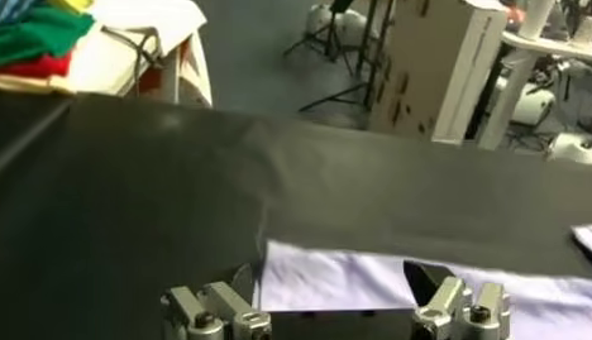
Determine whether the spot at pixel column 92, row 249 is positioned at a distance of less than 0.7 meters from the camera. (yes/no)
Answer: yes
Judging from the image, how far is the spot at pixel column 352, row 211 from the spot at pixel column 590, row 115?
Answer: It comes to 3.608 meters.
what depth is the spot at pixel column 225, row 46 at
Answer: Approximately 3.227 meters.
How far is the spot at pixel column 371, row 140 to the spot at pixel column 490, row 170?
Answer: I get 0.158 meters.
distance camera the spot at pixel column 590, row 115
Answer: Roughly 3.172 meters from the viewpoint.
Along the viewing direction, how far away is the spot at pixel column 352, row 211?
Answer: About 0.411 meters from the camera.
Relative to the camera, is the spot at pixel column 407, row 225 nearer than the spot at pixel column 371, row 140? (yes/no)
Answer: yes
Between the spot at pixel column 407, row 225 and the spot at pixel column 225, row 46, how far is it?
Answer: That's roughly 3.064 meters.
